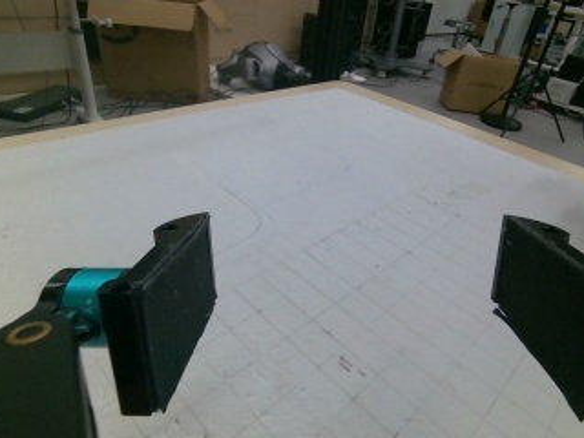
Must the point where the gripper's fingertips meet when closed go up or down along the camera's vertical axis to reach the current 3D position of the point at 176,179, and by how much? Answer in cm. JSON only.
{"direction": "up", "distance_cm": 4.1}

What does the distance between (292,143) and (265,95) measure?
220 mm

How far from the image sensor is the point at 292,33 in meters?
3.171

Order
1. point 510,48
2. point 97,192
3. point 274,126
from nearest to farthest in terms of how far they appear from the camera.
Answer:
point 97,192 → point 274,126 → point 510,48

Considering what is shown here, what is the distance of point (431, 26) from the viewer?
4.087m

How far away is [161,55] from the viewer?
2.158m

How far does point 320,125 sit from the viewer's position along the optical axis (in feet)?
1.559

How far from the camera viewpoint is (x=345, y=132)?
0.465m

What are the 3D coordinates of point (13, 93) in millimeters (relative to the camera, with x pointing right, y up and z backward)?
(-1414, 637, -2094)

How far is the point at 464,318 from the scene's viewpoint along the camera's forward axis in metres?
0.233

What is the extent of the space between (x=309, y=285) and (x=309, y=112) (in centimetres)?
31.7

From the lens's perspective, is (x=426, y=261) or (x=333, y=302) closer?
(x=333, y=302)

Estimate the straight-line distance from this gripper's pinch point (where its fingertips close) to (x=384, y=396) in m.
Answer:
0.112

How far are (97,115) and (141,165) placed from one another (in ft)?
5.791

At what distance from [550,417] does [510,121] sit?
2.762 metres

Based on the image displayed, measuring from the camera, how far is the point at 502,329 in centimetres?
22.8

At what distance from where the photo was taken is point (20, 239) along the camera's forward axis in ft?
0.856

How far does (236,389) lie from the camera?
0.186 m

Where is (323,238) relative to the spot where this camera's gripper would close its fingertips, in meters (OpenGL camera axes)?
(0.007, -0.007, -0.176)

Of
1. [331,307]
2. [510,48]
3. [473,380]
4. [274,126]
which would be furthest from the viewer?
[510,48]

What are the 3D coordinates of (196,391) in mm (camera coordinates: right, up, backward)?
(-44, -79, -184)

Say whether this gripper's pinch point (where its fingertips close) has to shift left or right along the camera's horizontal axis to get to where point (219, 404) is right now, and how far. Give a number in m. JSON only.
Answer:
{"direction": "left", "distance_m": 0.049}

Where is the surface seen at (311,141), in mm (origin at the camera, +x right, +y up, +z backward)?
(21, 84, -431)

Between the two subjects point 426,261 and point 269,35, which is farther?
point 269,35

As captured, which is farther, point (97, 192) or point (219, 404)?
point (97, 192)

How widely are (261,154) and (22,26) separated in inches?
74.66

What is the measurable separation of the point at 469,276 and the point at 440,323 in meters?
0.056
